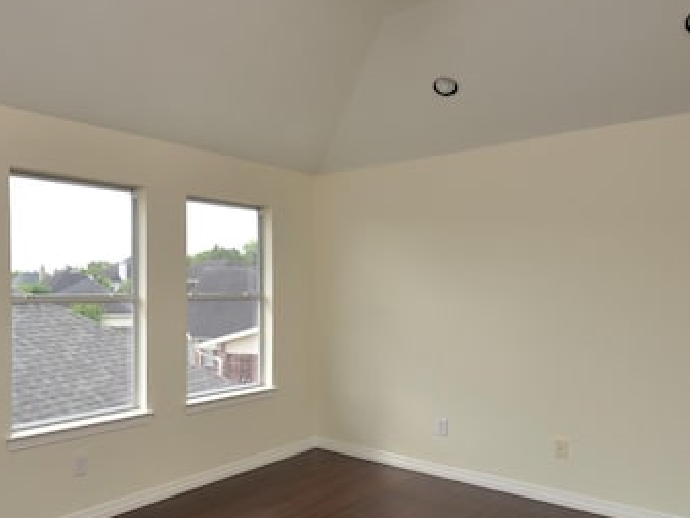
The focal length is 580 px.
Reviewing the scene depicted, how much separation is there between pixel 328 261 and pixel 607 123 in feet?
7.52

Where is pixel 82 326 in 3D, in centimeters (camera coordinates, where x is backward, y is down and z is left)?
(-342, 42, 165)

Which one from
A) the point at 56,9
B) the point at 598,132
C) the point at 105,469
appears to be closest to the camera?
the point at 56,9

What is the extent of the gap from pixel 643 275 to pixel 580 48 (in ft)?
4.54

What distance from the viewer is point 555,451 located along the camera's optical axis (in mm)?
3954

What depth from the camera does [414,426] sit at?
14.9ft

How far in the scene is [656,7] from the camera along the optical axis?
332 cm

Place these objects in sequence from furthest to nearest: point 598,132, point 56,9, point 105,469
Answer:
point 598,132
point 105,469
point 56,9

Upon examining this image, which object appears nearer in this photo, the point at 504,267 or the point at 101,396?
the point at 101,396

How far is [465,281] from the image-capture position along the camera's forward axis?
4.40 m

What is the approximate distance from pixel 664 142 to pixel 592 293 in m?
0.96

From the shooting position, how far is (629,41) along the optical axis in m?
3.49

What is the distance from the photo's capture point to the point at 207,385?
167 inches

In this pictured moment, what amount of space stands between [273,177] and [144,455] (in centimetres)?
241

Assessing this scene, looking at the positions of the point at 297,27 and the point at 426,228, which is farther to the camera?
the point at 426,228

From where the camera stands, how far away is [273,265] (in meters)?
4.80

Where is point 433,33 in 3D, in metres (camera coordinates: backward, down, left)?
(-3.84, -1.37, -0.51)

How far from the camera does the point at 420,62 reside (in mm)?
4026

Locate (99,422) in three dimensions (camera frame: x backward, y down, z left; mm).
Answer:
(-3322, 1009, 1516)

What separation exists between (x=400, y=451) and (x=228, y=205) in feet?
7.83

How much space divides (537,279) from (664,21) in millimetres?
1591

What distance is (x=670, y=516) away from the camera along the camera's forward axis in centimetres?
358

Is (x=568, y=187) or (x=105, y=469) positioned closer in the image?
(x=105, y=469)
